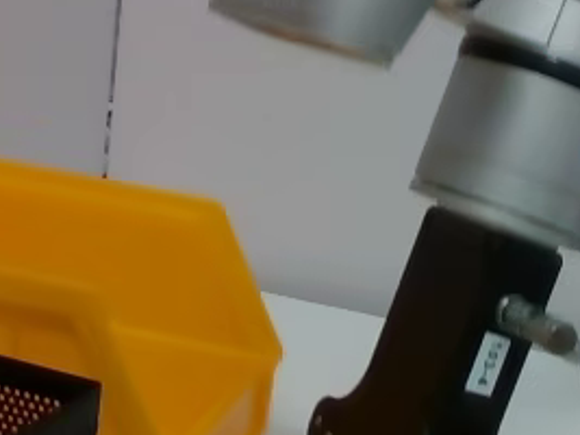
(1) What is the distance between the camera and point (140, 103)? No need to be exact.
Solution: 0.86 m
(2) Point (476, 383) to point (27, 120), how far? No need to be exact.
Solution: 0.47 m
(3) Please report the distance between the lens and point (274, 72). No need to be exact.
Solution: 0.83 m
